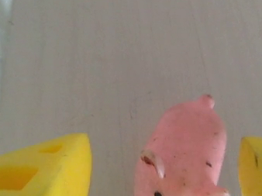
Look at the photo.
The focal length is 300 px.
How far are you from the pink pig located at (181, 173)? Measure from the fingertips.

It's 15 millimetres.

